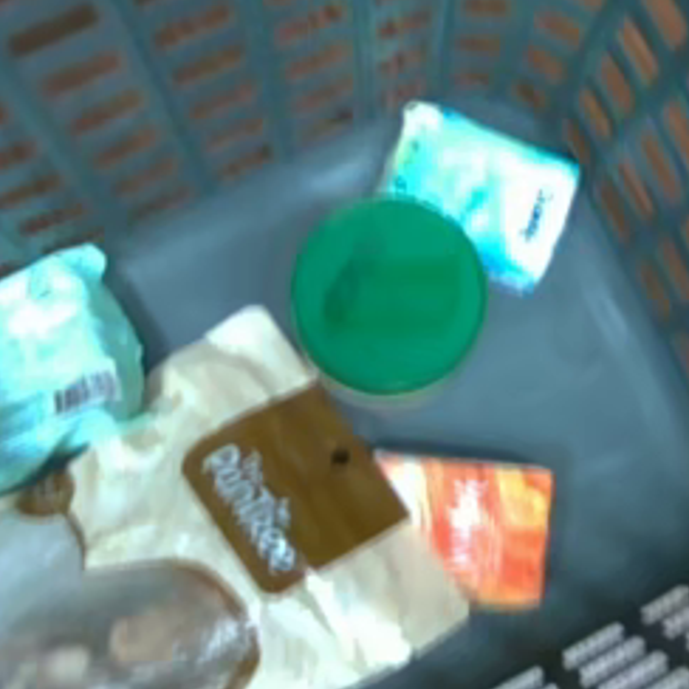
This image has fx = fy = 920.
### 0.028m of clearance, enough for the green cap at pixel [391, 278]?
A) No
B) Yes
A)

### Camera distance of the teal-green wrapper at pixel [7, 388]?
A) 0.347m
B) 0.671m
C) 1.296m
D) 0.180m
A)

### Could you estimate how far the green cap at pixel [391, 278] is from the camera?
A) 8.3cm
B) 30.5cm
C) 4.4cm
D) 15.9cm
B)

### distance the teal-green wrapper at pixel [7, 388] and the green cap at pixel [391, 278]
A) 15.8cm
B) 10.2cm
A)

